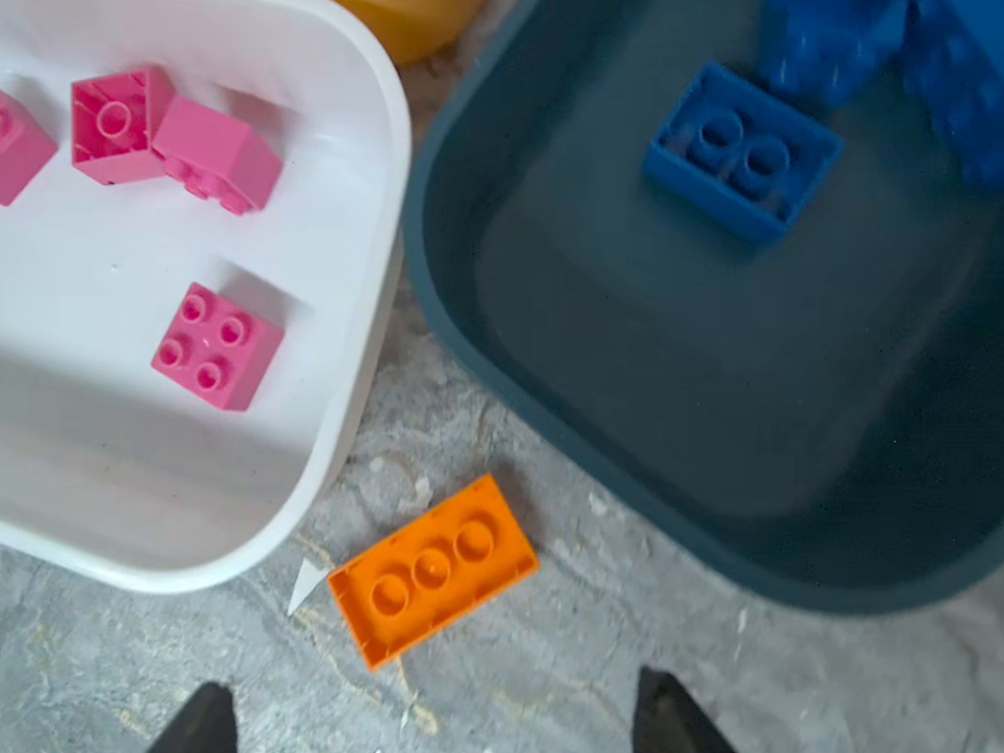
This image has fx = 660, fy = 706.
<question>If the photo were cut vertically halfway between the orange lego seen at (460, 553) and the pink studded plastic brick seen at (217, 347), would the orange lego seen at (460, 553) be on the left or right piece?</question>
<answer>Right</answer>
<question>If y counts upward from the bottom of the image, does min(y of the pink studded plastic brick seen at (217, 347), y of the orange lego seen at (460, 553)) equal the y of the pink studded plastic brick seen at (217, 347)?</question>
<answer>No</answer>
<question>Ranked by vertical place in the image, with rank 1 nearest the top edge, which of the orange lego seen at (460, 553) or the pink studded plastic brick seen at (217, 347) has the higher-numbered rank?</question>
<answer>The orange lego</answer>
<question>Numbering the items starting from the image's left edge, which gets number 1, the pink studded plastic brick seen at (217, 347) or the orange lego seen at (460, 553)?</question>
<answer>The pink studded plastic brick</answer>
